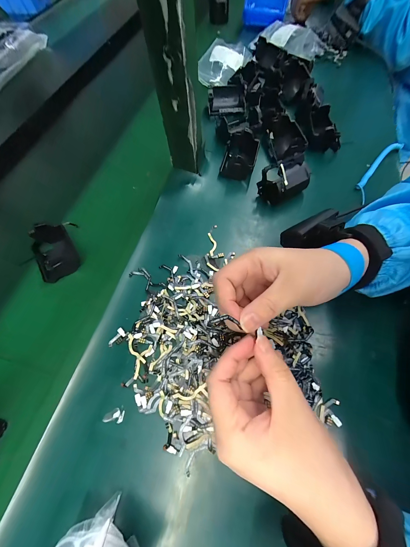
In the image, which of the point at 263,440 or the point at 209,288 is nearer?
the point at 263,440

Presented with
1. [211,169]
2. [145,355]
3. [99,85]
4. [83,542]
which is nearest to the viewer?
[83,542]

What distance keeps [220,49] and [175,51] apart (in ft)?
1.17

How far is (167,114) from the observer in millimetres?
290

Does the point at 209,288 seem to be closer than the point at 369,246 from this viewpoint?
No

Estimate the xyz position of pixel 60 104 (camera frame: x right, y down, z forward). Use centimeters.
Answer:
(-44.6, -52.3, 69.1)

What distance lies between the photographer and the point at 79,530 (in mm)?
168

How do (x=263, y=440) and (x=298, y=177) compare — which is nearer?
(x=263, y=440)

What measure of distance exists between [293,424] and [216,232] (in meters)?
0.24

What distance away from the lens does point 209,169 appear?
1.217 ft

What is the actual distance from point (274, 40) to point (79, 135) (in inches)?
24.35

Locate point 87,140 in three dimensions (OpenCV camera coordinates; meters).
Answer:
(-0.385, -0.435, 0.729)

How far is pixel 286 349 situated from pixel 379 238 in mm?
141

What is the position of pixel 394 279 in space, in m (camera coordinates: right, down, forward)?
(0.188, 0.006, 0.222)

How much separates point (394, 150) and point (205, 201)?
1.096 ft

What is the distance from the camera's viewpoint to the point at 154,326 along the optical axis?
0.26m

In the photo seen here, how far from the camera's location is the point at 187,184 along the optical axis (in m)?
0.35

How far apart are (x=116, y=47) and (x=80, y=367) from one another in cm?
84.9

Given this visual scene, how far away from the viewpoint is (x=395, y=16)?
1.566 ft

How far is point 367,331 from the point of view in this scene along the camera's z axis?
279mm

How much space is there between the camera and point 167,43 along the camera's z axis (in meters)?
0.22

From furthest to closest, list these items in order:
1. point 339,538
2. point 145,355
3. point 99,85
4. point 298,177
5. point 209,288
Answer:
1. point 99,85
2. point 298,177
3. point 209,288
4. point 145,355
5. point 339,538

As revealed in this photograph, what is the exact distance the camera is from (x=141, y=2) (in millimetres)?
206
